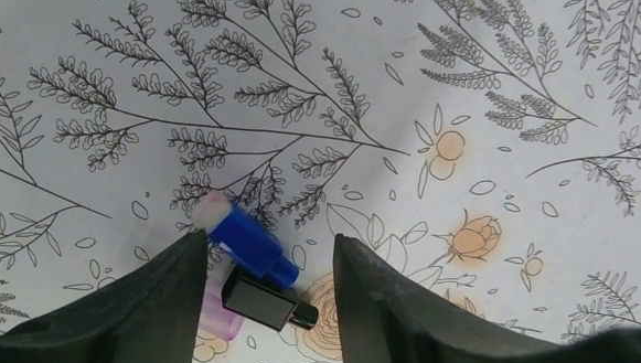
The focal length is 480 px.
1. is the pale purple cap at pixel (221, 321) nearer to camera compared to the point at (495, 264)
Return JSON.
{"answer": true}
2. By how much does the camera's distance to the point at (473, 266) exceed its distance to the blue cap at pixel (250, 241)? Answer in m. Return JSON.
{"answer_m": 0.04}
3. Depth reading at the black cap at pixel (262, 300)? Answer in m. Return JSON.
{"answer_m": 0.15}
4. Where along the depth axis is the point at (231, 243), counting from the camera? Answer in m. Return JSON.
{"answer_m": 0.15}
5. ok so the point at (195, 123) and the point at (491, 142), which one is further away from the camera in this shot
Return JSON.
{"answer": "point at (491, 142)"}
